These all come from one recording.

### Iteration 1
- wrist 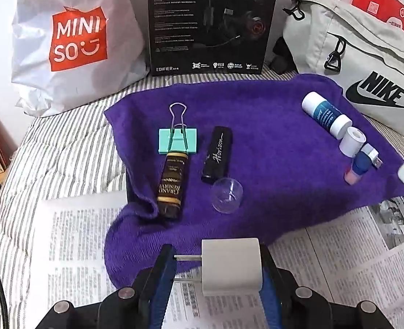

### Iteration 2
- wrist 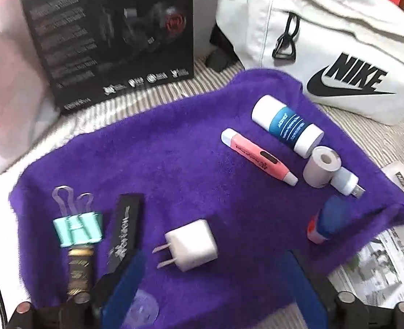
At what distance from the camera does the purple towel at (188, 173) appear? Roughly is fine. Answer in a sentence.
It's roughly 8 inches from the lens.

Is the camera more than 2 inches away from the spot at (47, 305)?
yes

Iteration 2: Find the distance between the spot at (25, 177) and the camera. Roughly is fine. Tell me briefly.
Around 7 inches.

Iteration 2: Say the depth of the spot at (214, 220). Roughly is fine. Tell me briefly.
Somewhere near 7 inches.

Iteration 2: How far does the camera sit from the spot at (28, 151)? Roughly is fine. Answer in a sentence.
Its depth is about 10 inches.

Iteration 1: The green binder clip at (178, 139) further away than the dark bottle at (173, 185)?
yes

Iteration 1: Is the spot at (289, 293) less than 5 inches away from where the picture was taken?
yes

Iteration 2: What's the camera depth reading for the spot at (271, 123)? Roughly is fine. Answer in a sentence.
The spot at (271, 123) sits about 9 inches away.

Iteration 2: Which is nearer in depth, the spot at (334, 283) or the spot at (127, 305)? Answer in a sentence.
The nearer one is the spot at (127, 305).

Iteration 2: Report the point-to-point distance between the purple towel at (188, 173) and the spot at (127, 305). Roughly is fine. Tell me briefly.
6 inches or so.

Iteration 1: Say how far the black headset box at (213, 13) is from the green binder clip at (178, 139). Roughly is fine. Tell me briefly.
About 9 inches.

